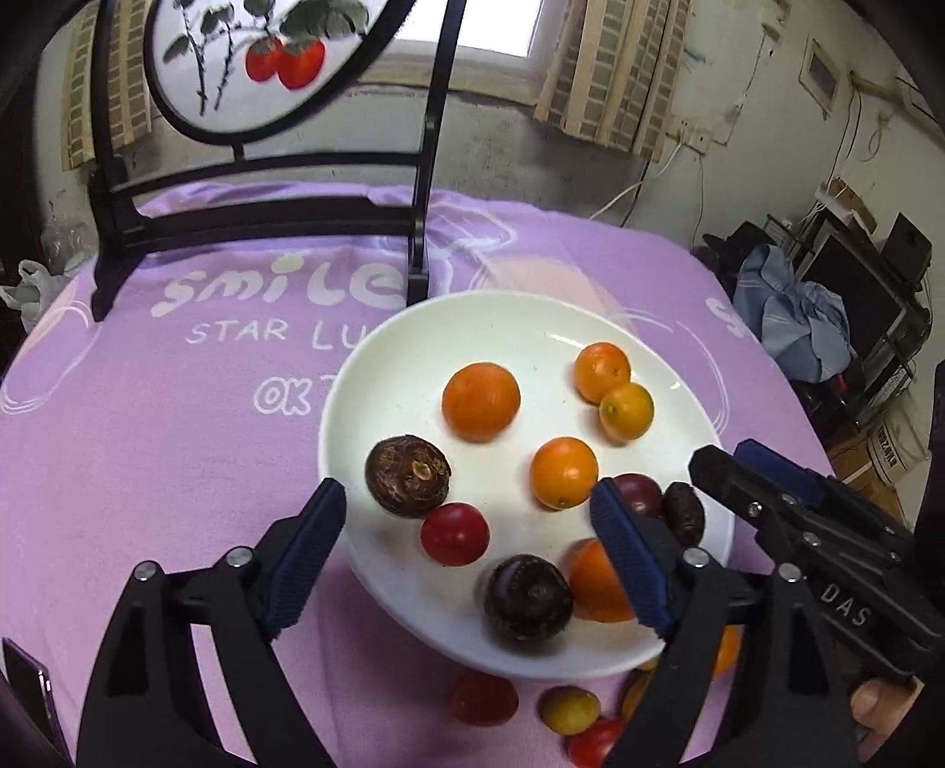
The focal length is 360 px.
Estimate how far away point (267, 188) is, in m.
0.365
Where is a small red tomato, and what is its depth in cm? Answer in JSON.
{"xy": [454, 531], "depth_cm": 14.8}
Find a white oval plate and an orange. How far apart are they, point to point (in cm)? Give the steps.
White oval plate: at (388, 387), depth ~ 21.3 cm
Orange: at (480, 396), depth ~ 19.1 cm
Difference across the image ~ 5.4 cm
Depth difference = 21.3 - 19.1 = 2.2 cm
Straight-line distance = sqrt(difference across the image**2 + depth difference**2) = sqrt(5.4**2 + 2.2**2) = 5.8 cm
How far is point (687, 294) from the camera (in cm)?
37.9
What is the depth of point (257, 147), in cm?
65.6
